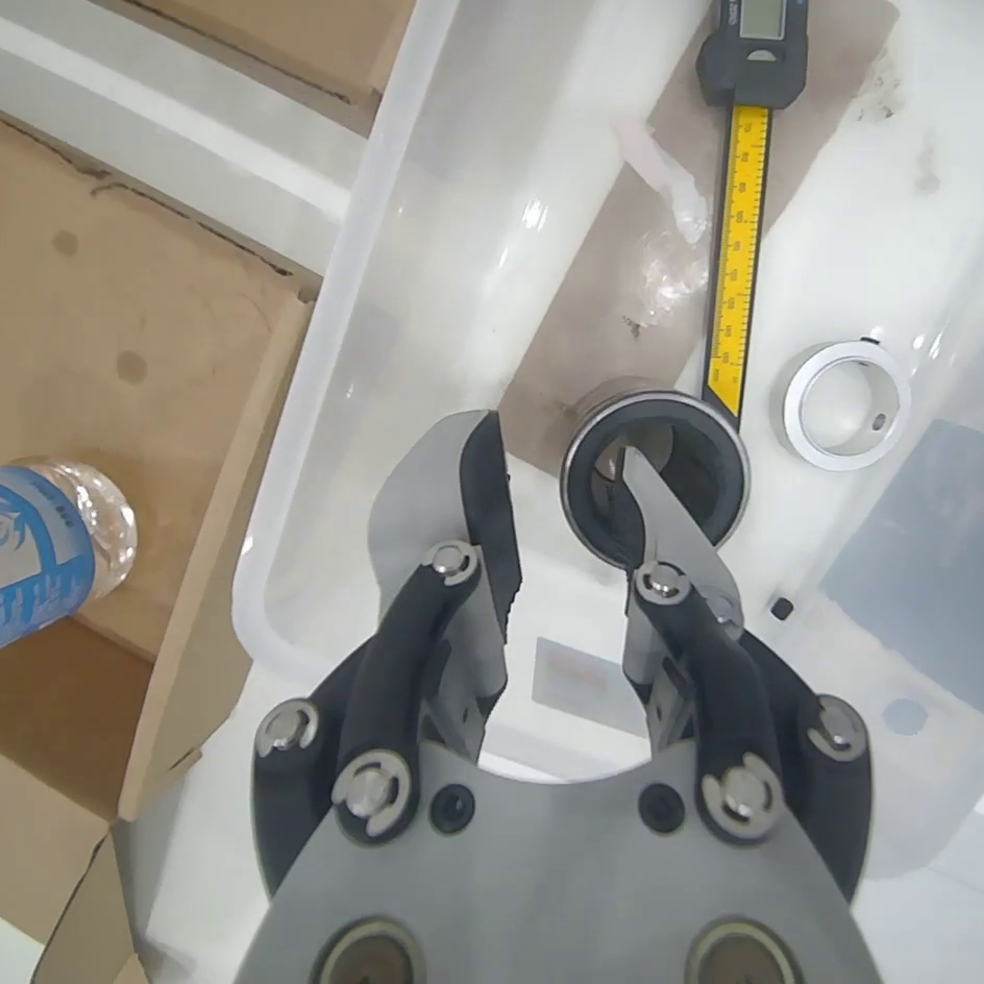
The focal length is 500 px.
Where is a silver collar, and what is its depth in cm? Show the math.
Pixel: (800, 415)
Opposite edges: (846, 341), (846, 471)
Size in the image = 471 - 341 = 130 px
Physical size: about 5.0 cm
Depth = focal length * physical size / size in the image = 500 * 5.0 / 130 = 19.2 cm
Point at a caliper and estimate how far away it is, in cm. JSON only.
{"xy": [749, 92], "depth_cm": 16.1}
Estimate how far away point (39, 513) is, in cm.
17.3
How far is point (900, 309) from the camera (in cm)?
18.9
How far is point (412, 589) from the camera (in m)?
0.089
